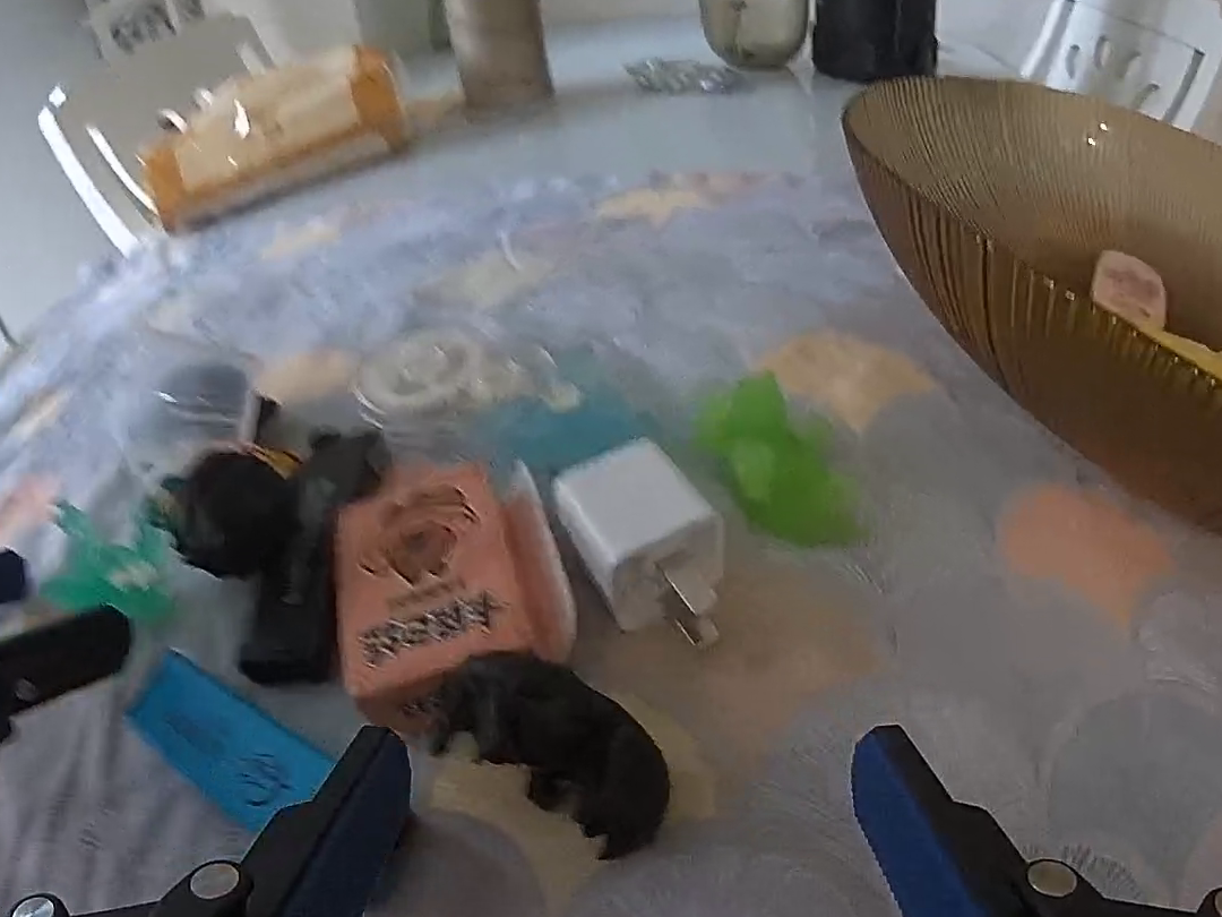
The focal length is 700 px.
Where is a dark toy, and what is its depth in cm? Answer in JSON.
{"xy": [526, 711], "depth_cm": 11.6}
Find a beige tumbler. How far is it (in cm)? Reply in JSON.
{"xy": [501, 48], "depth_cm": 40.0}
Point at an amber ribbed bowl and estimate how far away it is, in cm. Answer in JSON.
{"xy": [986, 164], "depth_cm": 23.2}
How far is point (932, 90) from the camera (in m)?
0.21
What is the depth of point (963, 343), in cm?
16.5
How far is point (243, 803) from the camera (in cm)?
12.2
